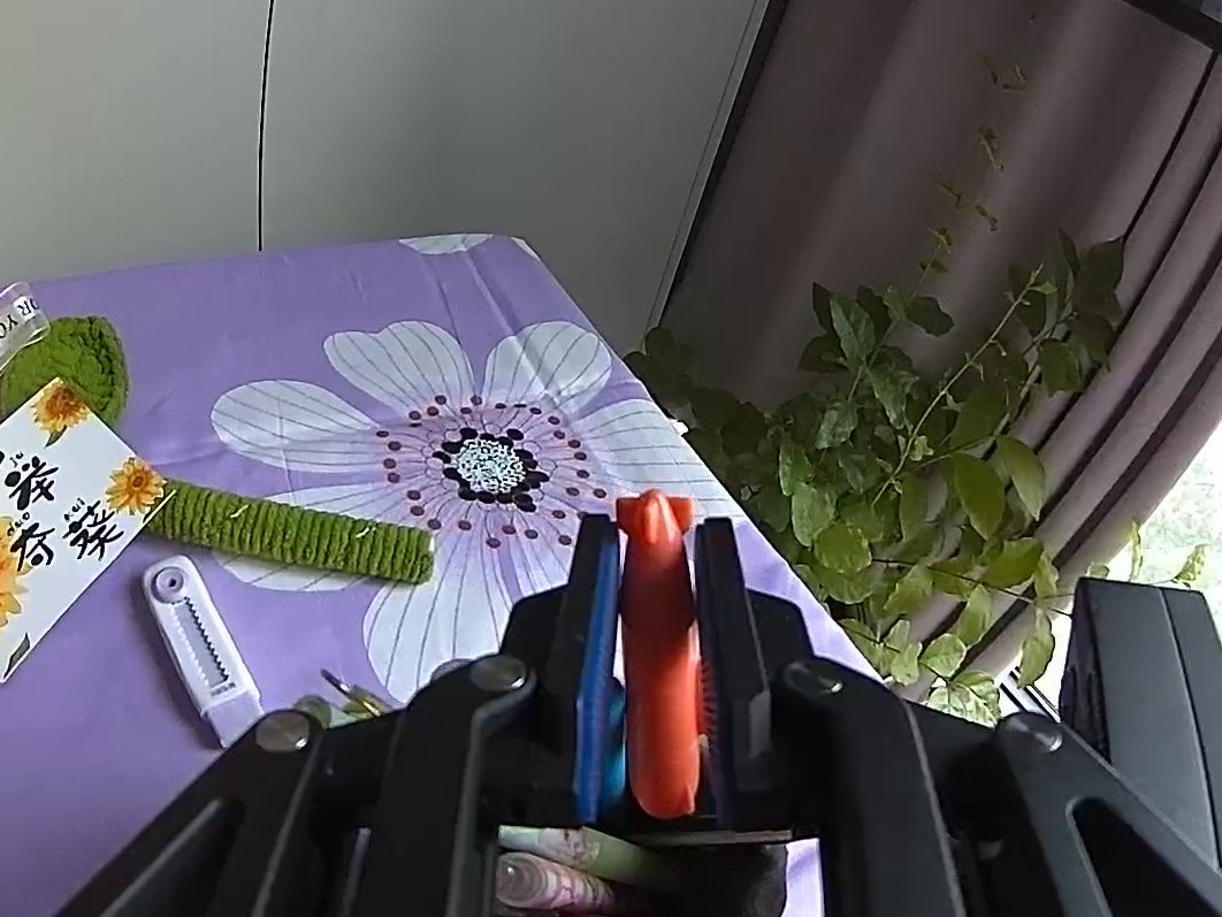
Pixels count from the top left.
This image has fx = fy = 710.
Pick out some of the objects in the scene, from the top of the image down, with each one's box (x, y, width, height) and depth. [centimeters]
1. green leafy plant: [629, 227, 494, 496], 60.1 cm
2. white utility knife: [142, 555, 120, 192], 18.8 cm
3. green pen: [498, 826, 183, 66], 12.0 cm

